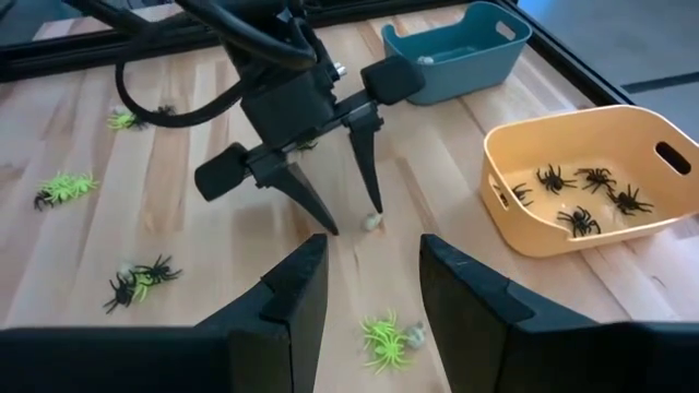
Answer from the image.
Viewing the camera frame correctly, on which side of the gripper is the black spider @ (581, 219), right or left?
right
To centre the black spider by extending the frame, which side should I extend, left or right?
right
